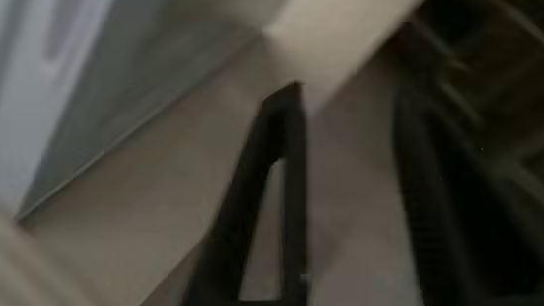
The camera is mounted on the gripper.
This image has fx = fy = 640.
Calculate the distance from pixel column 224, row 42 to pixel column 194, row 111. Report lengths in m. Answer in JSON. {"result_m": 0.074}
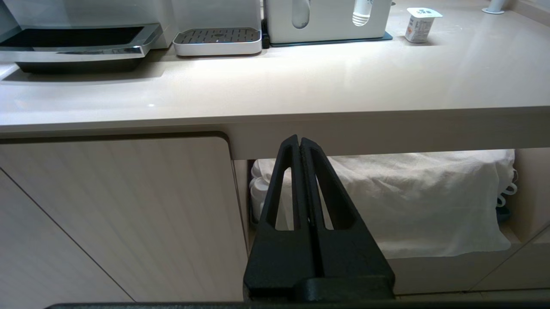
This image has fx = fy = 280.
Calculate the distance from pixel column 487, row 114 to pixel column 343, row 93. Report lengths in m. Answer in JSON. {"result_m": 0.240}
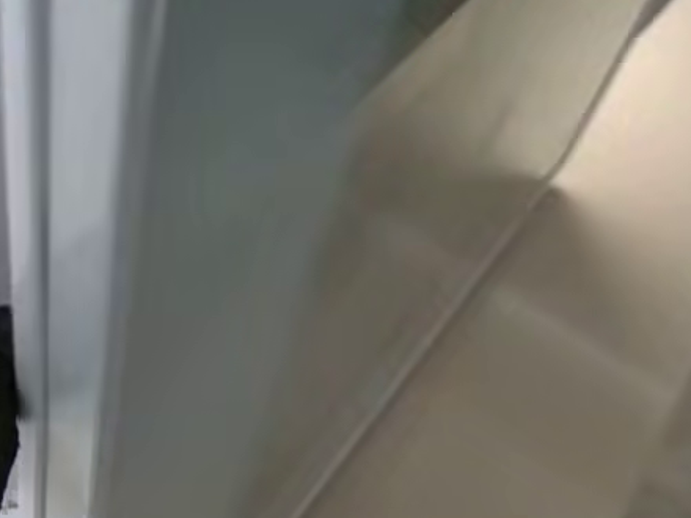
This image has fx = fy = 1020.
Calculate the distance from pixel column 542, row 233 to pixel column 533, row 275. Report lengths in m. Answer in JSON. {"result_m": 0.033}
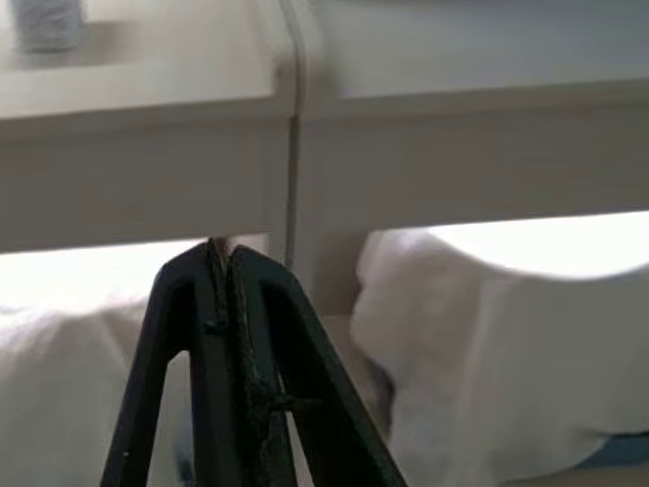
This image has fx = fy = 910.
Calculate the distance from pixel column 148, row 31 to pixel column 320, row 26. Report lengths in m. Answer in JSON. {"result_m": 0.111}
